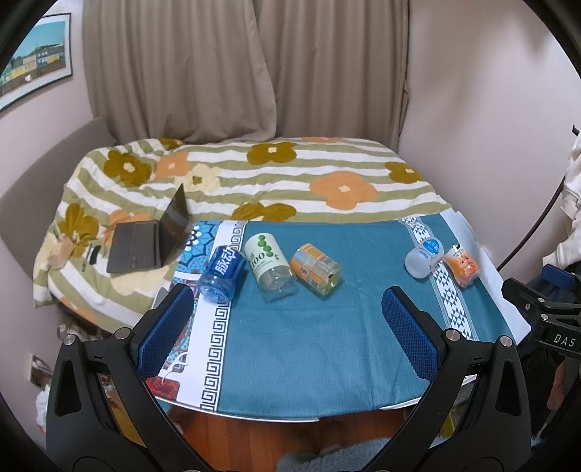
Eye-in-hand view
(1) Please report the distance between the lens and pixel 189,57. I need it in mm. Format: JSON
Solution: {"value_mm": 921}
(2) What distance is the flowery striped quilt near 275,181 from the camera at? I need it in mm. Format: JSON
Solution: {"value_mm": 994}
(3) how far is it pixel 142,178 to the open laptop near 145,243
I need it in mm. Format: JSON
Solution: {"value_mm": 518}
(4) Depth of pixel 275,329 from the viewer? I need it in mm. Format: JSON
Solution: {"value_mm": 333}
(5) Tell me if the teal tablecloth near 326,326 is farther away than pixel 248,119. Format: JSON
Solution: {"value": false}
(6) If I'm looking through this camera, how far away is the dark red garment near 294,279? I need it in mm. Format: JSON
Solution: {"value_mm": null}
